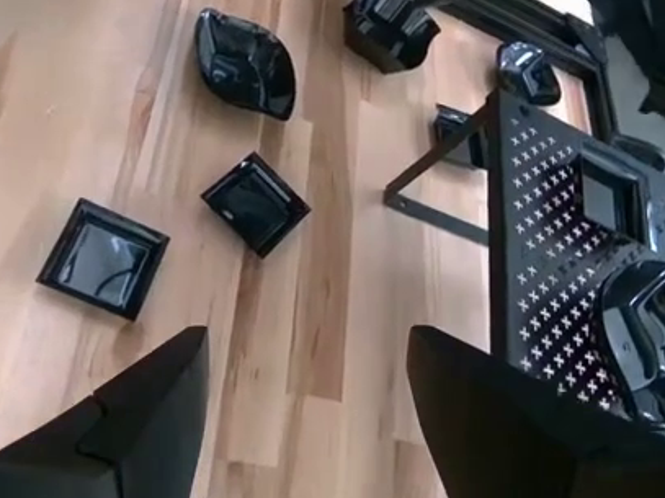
Comparing how far point <178, 430> and point <543, 283> are from the camera, the farther is point <543, 283>.
The Euclidean distance from point <543, 283> to point <587, 92> measures 48.1 cm.
The camera sees point <388, 289> at a depth of 43.0 cm.
